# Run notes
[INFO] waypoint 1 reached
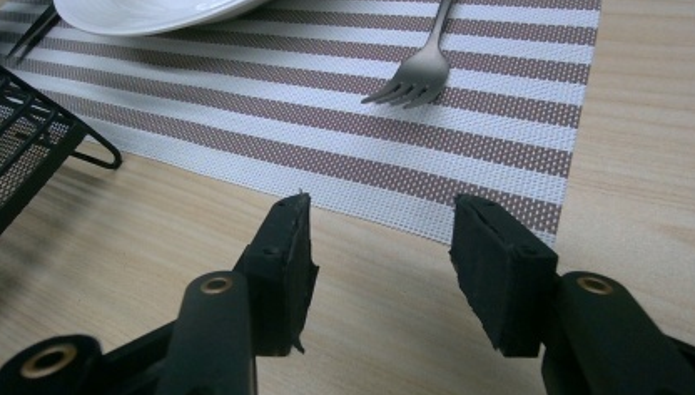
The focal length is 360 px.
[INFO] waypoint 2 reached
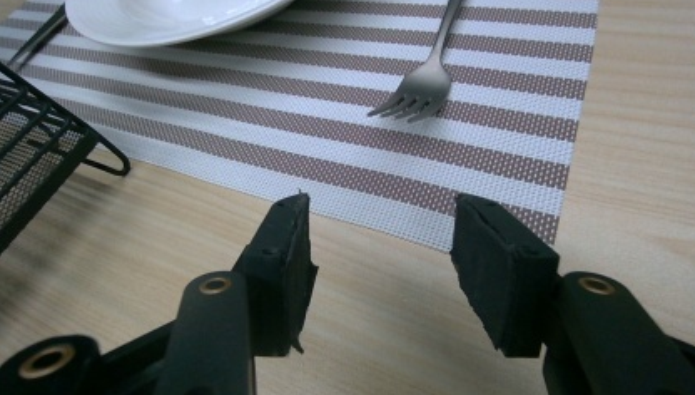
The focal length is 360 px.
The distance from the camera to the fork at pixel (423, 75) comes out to 173 mm.
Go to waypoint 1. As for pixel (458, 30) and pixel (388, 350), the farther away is pixel (458, 30).
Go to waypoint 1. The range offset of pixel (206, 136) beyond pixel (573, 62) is 31 mm.
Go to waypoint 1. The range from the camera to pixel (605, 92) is 141 mm.
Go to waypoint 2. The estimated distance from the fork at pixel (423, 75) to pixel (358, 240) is 87 mm.
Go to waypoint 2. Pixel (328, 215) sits 151 mm from the camera.
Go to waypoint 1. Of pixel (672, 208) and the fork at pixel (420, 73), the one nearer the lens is pixel (672, 208).
